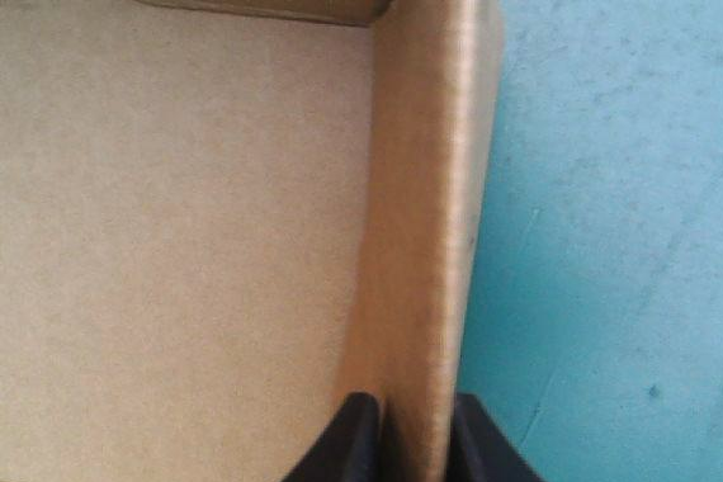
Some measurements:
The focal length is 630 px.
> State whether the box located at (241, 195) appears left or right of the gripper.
Left
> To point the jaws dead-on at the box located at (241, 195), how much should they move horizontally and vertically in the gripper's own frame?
Left 2.1 in, up 1.0 in
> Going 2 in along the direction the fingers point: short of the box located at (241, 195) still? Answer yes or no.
Yes
